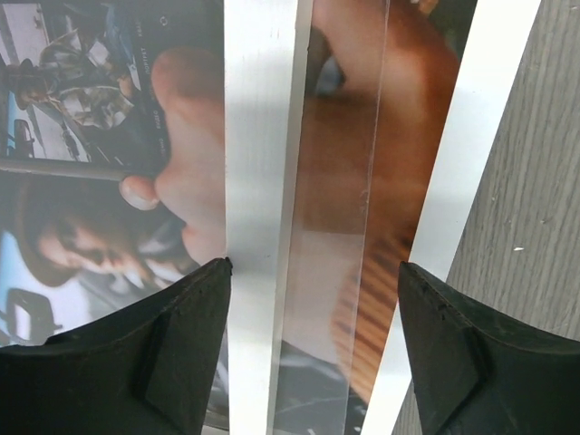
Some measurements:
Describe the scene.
Two black gripper fingers reach in from the bottom over what looks like a glossy printed picture showing skin and part of a face. Long white strips run up the view, with a clear, see-through area between them. A grey, grained surface is visible on the right.
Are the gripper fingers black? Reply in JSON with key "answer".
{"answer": "yes"}
I want to know how far the white bar seen at (258, 136) is from the point at (171, 367). Answer in a sentence.
I'd say 0.074 m.
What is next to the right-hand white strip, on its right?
A grey, grained surface
